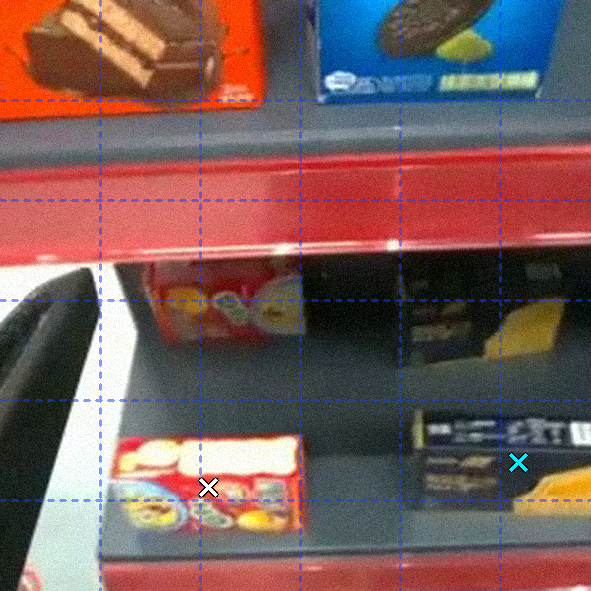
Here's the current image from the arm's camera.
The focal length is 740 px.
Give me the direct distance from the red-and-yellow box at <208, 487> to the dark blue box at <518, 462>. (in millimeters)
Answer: 245
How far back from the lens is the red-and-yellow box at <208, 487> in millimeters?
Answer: 578
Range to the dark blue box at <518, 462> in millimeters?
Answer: 581
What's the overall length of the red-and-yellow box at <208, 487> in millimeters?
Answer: 149
